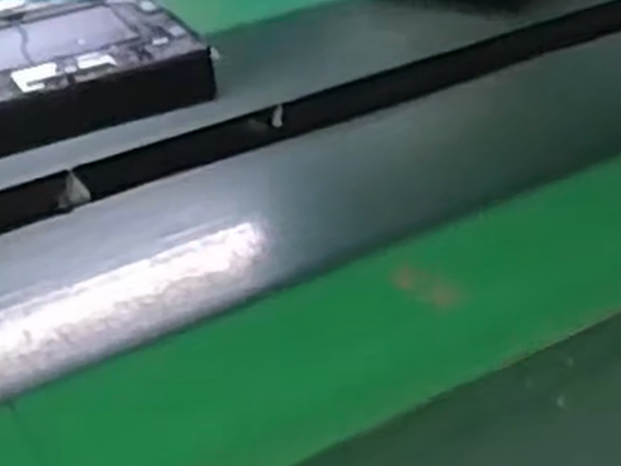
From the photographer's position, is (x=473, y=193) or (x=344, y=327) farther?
(x=473, y=193)

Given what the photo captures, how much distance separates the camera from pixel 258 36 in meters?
0.997

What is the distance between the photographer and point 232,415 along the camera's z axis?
57.2 cm

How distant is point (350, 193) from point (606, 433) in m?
0.288

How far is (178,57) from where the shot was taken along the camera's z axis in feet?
2.902

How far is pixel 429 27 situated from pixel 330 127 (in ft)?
0.731

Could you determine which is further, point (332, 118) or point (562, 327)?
point (332, 118)

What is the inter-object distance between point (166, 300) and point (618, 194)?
1.067 feet

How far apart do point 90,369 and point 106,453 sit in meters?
0.078

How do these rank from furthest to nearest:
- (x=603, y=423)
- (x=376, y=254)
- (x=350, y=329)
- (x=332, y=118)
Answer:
(x=332, y=118) > (x=376, y=254) > (x=350, y=329) > (x=603, y=423)

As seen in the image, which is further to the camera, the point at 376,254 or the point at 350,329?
the point at 376,254

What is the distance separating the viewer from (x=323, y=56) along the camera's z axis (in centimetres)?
98.0

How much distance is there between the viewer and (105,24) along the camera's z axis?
3.093ft

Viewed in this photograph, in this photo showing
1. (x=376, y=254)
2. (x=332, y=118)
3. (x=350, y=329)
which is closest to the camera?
(x=350, y=329)

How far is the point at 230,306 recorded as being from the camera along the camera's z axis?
2.176 feet

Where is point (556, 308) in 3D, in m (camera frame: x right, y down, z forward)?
(0.149, 0.046, 0.624)

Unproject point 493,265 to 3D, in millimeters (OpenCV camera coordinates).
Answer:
(120, 21, 679)

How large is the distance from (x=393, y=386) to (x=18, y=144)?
0.422 metres

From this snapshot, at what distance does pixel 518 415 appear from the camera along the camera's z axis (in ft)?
1.882

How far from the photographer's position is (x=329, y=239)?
2.414 ft

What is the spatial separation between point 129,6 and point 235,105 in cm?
15.2

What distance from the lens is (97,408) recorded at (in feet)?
1.914

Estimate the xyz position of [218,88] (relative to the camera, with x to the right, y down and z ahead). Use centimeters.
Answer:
(-8.3, -13.0, 93.8)
